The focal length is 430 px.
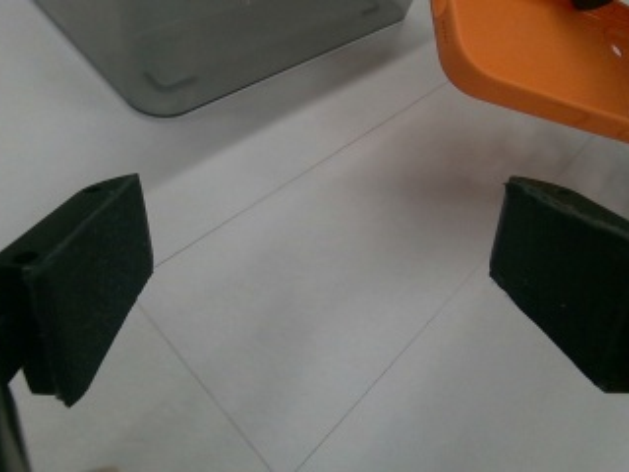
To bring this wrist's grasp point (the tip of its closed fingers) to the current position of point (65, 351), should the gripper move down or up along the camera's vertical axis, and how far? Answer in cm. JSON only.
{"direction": "down", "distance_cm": 2.3}

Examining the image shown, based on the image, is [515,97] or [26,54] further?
[26,54]

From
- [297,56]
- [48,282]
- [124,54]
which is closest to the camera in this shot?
[48,282]

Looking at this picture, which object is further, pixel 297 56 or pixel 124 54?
pixel 297 56

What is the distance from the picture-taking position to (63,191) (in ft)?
0.58

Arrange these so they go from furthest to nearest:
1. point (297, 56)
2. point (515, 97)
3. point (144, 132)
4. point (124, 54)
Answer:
point (297, 56)
point (144, 132)
point (124, 54)
point (515, 97)

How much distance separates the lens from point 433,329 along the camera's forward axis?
19.0cm

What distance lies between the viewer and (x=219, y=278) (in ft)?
0.58

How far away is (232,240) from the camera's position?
188 mm

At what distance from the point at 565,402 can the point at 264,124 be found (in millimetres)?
193

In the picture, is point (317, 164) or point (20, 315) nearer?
point (20, 315)

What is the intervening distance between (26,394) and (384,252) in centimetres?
15.3

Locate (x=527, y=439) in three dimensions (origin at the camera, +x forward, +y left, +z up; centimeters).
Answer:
(17.5, -8.6, -8.2)

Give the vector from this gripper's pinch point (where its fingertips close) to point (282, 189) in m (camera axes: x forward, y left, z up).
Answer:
(0.102, 0.015, 0.018)

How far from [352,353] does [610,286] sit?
0.377ft

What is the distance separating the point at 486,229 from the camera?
0.756 ft

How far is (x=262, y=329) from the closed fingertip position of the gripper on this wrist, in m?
0.08

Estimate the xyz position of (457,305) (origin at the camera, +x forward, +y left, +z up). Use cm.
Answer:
(20.0, -6.5, -3.2)

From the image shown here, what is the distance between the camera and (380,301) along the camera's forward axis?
191 millimetres

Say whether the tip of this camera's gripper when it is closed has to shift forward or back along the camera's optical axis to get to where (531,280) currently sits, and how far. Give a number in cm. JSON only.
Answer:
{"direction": "back", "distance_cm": 1.8}

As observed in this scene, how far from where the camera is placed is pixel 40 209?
0.17 meters

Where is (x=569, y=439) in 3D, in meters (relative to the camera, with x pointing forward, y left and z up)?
(0.179, -0.104, -0.084)

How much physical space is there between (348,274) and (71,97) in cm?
16.1

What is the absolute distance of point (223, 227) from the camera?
0.19 metres

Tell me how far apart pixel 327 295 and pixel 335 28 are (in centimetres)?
17.0

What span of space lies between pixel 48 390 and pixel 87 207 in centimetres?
3.2

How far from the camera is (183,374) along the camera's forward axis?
153 mm
